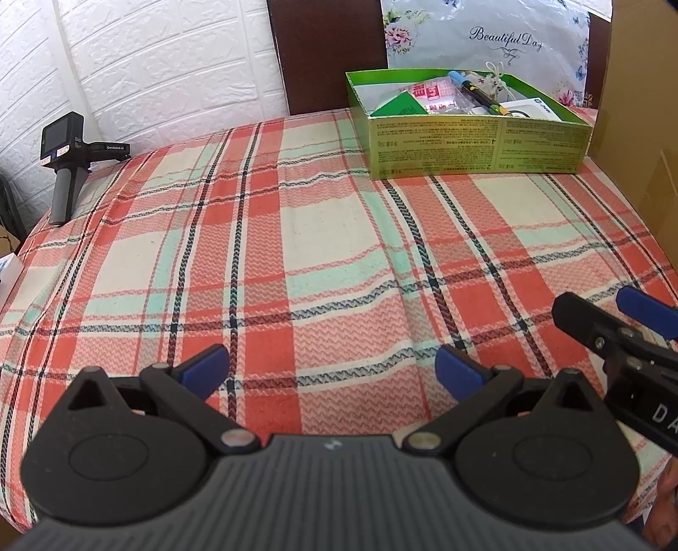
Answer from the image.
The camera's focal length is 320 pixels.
So how much further back is the pen at column 479, row 91 than pixel column 89, row 350, then? Use mm.
=> 98 mm
So how much further back is the red-and-white packet at column 432, row 94 than pixel column 278, row 380, then? Use mm.
=> 114 mm
So how much further back is pixel column 482, row 95 than pixel column 142, row 321, then? Use mm.
=> 77 mm
What distance separates the green packet at column 401, row 106 from the camera? Use mm.
=> 289 mm
